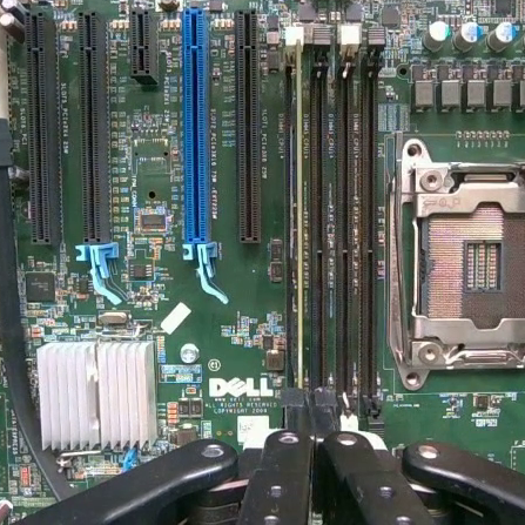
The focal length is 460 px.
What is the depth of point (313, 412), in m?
0.135
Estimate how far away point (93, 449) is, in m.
0.189
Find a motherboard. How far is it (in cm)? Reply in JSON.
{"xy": [293, 173], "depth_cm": 18.4}
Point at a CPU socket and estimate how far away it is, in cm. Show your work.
Location: (480, 242)
Opposite edges: (482, 163), (482, 368)
Size in pixels = 368 − 163 = 205 px
Physical size ≈ 8.3 cm
Depth = focal length × physical size ÷ size in pixels = 460 × 8.3 ÷ 205 = 18.6 cm
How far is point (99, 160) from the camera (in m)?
0.185
